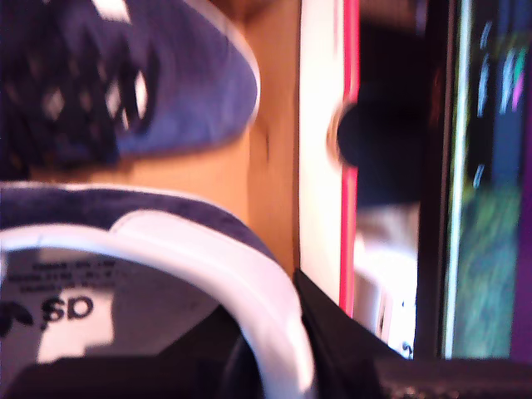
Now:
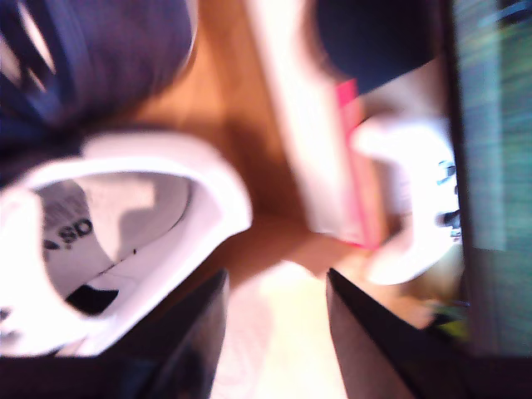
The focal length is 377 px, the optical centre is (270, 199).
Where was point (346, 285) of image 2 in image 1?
on the gripper
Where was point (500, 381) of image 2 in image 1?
on the gripper
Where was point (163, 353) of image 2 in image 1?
on the gripper
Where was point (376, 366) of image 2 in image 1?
on the gripper
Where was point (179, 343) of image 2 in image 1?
on the gripper
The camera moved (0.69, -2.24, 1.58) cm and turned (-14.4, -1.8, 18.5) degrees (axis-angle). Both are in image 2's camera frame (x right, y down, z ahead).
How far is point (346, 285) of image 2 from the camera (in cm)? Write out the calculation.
In image 1: it moves with the camera, so can't triangulate
Depth by eye ≈ 11.6 cm
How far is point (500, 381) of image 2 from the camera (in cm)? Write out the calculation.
In image 1: it moves with the camera, so can't triangulate
Depth by eye ≈ 5.3 cm
